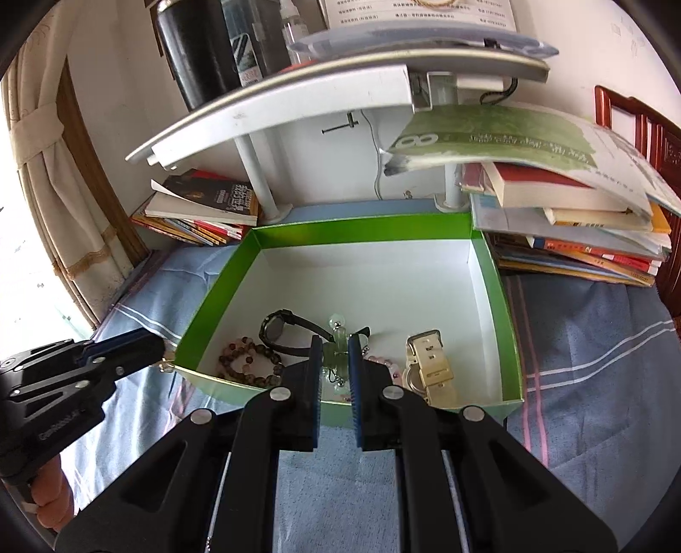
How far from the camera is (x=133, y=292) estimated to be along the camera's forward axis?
1.442ft

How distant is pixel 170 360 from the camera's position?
0.631 feet

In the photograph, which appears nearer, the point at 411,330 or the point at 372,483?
the point at 372,483

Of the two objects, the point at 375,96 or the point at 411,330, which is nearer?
the point at 375,96

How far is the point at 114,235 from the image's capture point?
0.397 meters

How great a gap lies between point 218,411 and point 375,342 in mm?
179

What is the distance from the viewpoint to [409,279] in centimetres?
29.6

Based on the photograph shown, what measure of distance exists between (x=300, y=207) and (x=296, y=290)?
0.253 meters

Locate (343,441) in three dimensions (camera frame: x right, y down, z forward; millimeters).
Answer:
(6, 137, 186)

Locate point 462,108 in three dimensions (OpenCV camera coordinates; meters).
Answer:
(0.156, -0.208, 0.248)

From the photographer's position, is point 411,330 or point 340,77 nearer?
point 340,77

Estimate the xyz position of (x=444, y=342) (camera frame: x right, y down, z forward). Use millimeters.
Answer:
(103, 63, 230)

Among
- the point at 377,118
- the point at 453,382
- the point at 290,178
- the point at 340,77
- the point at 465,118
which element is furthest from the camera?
the point at 290,178

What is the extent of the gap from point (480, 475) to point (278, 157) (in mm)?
546

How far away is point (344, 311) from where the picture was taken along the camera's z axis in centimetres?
28.7

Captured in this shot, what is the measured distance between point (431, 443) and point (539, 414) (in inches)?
7.57

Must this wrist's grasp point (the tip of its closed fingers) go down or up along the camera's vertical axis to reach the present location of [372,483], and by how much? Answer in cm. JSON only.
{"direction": "down", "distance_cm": 12.3}

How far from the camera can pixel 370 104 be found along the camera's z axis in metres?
0.141

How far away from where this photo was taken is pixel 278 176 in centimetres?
51.1

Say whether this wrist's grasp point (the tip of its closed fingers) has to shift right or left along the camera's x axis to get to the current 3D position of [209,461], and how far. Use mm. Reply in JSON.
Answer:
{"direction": "left", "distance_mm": 35}

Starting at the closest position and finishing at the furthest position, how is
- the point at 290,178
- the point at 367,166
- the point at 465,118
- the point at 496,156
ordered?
the point at 496,156 → the point at 465,118 → the point at 367,166 → the point at 290,178

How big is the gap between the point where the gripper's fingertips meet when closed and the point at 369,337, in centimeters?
13.2

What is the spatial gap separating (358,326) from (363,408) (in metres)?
0.197

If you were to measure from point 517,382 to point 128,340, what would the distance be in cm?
23.6

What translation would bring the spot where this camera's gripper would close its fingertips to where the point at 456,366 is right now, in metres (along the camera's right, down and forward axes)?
(0.106, 0.045, 0.079)

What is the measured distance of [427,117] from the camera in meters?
0.247

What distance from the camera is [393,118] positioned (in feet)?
1.252
